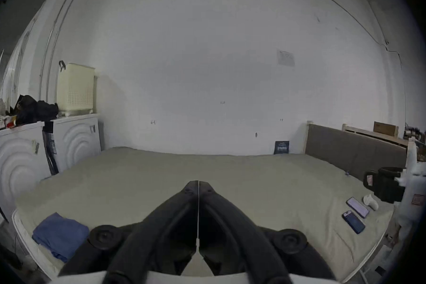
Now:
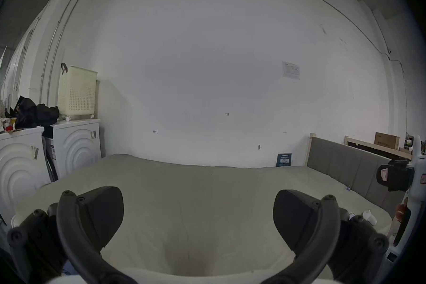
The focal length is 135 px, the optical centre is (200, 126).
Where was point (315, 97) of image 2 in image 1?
[311, 85]
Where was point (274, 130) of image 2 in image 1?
[271, 118]
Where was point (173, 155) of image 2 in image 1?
[171, 145]
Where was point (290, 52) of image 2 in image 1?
[284, 41]
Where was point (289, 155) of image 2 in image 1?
[287, 142]
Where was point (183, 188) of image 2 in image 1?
[182, 174]
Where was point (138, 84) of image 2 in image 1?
[135, 77]
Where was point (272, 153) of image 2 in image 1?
[269, 140]
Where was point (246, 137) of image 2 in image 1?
[243, 125]
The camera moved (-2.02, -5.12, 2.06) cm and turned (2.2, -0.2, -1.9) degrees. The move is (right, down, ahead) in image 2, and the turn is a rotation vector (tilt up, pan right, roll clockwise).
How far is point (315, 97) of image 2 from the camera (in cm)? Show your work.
In image 1: (311, 85)
Lens distortion: too large to triangulate
Depth by eye: about 110.6 cm
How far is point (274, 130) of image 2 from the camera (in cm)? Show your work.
In image 1: (271, 118)
Lens distortion: too large to triangulate
Depth by eye: about 116.2 cm
